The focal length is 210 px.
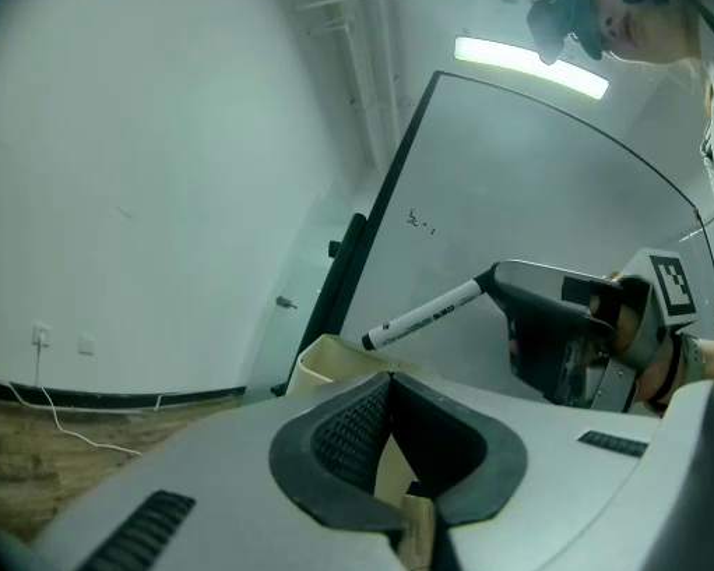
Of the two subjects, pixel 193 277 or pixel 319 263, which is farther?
pixel 319 263

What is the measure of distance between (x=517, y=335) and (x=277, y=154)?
2024 mm

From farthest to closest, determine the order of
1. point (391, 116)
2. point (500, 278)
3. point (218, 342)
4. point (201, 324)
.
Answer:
point (391, 116) > point (218, 342) > point (201, 324) > point (500, 278)

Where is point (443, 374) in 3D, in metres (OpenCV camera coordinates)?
(0.103, 0.112, 0.234)

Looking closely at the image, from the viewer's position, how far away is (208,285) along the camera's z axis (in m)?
1.48

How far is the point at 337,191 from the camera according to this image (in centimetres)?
256.9

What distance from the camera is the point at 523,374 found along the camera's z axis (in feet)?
0.51

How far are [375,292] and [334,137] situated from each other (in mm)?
2537

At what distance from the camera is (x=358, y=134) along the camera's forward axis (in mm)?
2461

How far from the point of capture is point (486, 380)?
0.22m

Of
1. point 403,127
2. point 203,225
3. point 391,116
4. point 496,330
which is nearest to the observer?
point 496,330

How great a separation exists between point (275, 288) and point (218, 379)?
41.12 inches

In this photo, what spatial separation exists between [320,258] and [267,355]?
1.31 metres

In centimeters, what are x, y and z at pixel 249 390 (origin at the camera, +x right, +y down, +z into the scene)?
(-119.2, 114.3, 211.8)

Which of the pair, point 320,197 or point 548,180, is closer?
point 548,180

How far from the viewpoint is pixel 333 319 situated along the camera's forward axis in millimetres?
270

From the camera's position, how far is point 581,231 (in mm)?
243

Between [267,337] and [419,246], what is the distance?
2326 millimetres

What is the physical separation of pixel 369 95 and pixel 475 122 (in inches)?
92.05

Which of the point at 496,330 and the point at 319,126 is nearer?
the point at 496,330

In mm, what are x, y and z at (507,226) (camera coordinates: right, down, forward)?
(233, -91, 269)

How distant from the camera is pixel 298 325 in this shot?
2397mm

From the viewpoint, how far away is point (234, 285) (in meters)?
1.70
